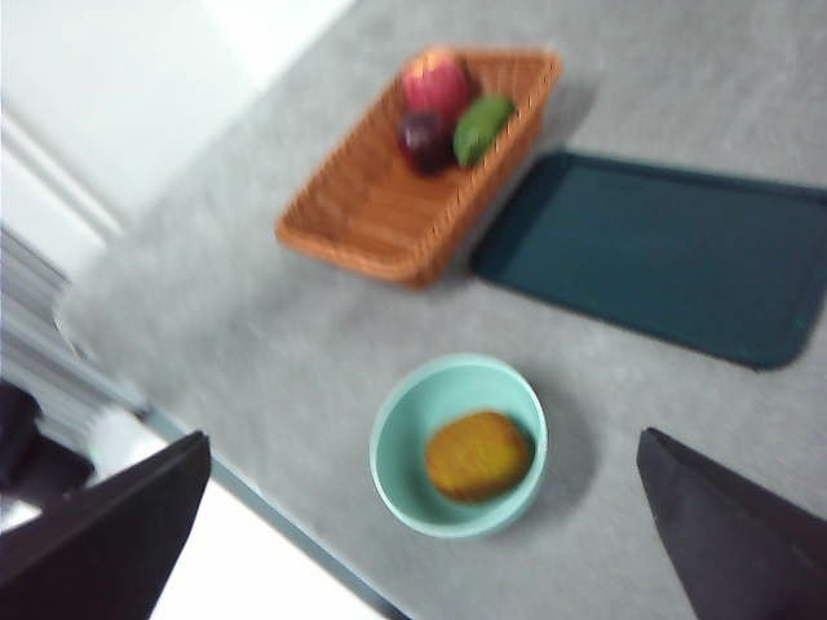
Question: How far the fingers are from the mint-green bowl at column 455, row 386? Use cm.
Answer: 31 centimeters

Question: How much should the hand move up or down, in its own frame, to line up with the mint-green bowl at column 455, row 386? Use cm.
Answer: down: 14 centimeters

